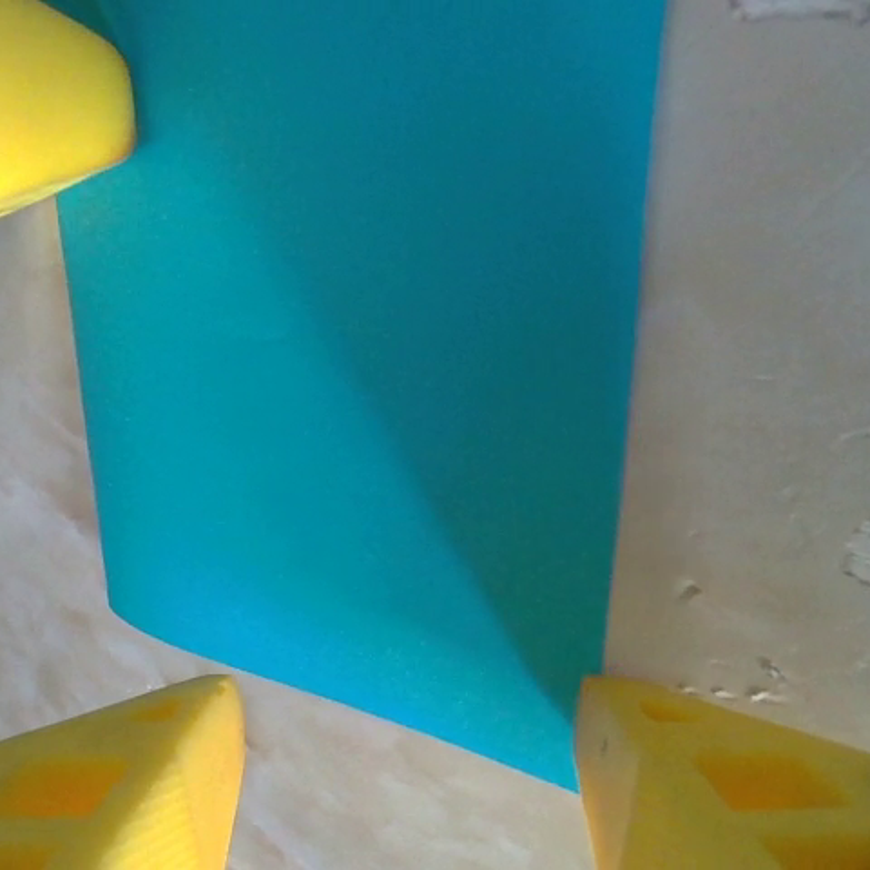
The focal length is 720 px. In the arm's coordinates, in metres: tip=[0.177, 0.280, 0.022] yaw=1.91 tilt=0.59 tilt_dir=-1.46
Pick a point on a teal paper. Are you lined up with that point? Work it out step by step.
Teal paper: at (356, 270)
Spot straight below the gripper: (459, 661)
Error right in the image ≈ -0.015 m
Error up in the image ≈ 0.055 m
Image right, in the arm's axes = (cos(yaw), sin(yaw)) = (cos(1.91), sin(1.91)) = (-0.333, 0.943)
Image up, in the arm's axes = (-sin(yaw), cos(yaw)) = (-0.943, -0.333)
Move = error right · image right + error up · image up = -0.015 · (-0.333, 0.943) + 0.055 · (-0.943, -0.333) = (-0.047, -0.032) m
Target = tip + move = (0.177, 0.280) + (-0.047, -0.032) = (0.130, 0.248) m
Distance to move = √((-0.047)² + (-0.032)²) = 0.057 m
Lined up (within 0.02 m)? 0.057 ≥ 0.02, so no
